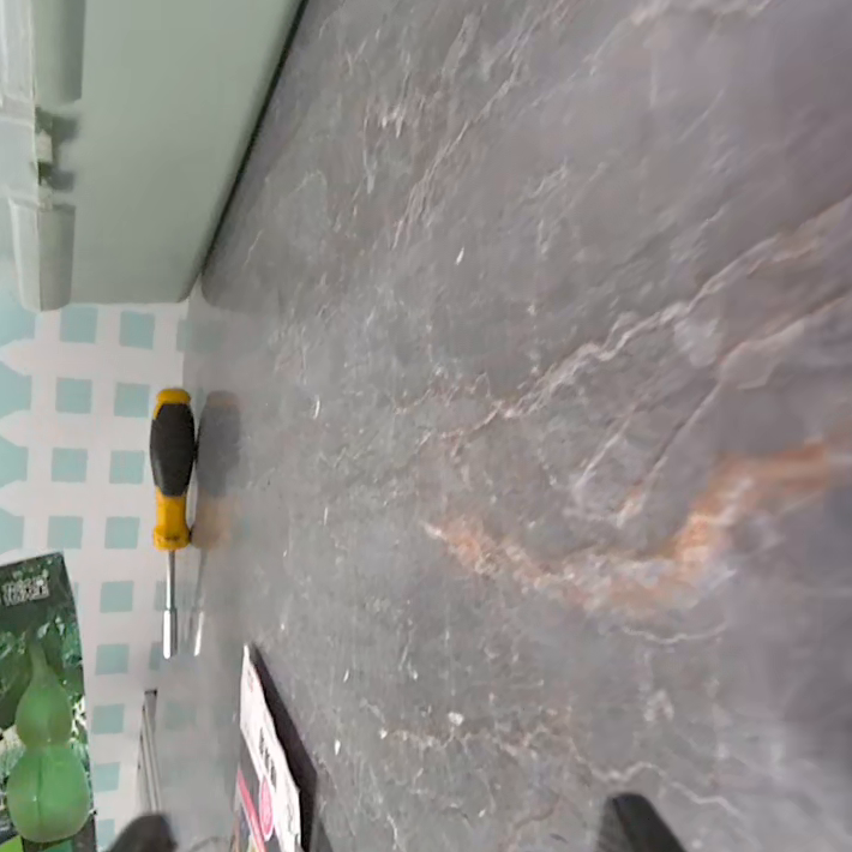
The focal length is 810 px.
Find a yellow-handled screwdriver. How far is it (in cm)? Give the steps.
Pixel: (173, 408)
Opposite edges: (172, 389), (172, 658)
Size in pixels = 658 − 389 = 269 px
Physical size ≈ 20.1 cm
Depth = focal length × physical size / size in pixels = 810 × 20.1 / 269 = 60.5 cm
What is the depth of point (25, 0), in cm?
31.1
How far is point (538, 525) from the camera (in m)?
0.163
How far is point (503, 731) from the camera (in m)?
0.171
